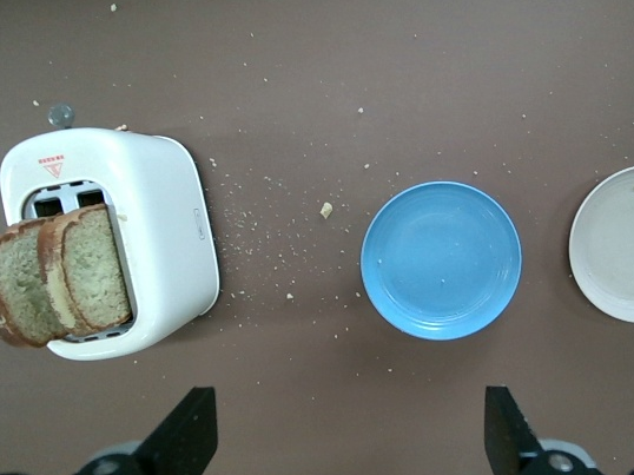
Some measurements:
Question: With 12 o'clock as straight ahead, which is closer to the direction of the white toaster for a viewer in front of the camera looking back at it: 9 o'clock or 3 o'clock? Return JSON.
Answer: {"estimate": "3 o'clock"}

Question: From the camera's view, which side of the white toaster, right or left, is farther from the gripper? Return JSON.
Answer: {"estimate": "left"}

